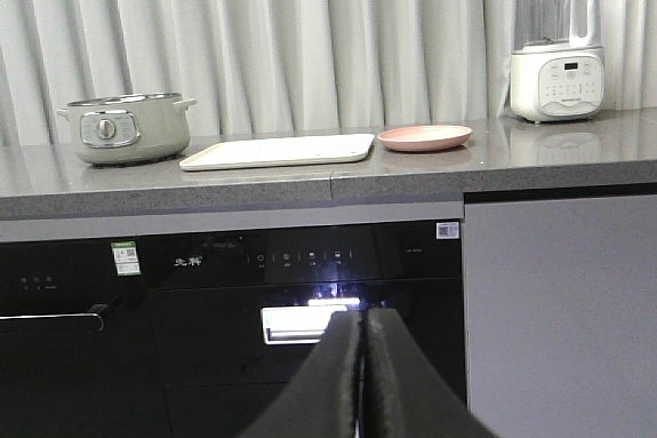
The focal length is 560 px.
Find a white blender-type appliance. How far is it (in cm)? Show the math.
Location: (557, 61)
Opposite edges: (513, 40), (600, 40)
Size in the image = 600 − 513 = 87 px
Physical size ≈ 21.4 cm
Depth = focal length × physical size / size in the image = 560 × 21.4 / 87 = 137.7 cm
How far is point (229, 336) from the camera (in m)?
1.089
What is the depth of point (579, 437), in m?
1.104
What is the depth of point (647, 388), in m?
1.062
